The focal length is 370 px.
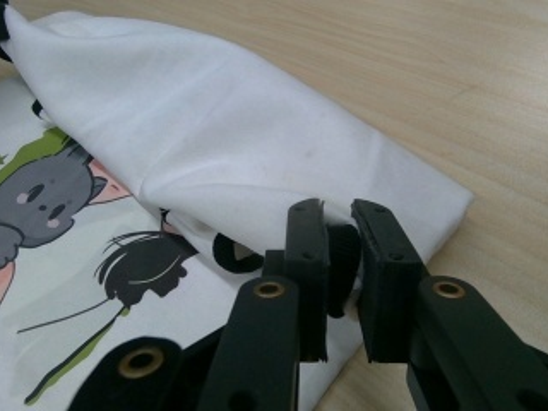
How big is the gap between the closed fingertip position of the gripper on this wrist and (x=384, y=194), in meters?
0.031

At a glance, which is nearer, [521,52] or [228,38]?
[521,52]

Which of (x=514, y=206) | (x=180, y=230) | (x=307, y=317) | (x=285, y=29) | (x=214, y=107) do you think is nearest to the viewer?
(x=307, y=317)

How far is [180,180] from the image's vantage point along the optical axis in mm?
167

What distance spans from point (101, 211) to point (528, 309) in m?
0.188

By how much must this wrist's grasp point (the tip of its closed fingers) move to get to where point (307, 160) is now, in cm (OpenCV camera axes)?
(-0.3, -2.5, 3.9)

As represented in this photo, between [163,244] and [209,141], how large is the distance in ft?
0.167

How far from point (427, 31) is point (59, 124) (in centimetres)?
21.9

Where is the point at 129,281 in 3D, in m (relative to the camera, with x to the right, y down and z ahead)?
(-0.062, 0.033, 0.164)

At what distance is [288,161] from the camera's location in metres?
0.153

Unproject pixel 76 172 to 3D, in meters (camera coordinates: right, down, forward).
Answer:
(-0.109, -0.019, 0.214)

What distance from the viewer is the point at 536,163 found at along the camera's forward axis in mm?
144

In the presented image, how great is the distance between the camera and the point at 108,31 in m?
0.237

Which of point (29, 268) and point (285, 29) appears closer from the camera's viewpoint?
point (29, 268)

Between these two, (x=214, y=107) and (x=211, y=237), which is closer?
(x=211, y=237)

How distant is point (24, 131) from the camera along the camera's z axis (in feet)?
0.829

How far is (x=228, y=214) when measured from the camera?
0.442 ft

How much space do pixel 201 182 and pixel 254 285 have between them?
3.86 inches

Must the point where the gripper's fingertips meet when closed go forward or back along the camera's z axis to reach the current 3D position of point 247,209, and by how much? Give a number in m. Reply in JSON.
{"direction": "forward", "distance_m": 0.019}

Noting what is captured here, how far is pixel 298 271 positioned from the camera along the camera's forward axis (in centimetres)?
7.5

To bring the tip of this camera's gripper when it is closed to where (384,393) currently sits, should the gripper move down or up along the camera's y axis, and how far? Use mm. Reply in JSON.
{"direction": "down", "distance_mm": 53}

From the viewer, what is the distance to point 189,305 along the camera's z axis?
14.9 centimetres

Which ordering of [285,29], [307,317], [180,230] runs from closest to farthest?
[307,317] → [180,230] → [285,29]

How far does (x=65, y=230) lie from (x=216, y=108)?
96 millimetres

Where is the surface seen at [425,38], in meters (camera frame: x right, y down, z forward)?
(0.087, -0.095, 0.206)

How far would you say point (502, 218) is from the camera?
136 millimetres

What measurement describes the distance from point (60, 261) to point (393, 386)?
0.510ft
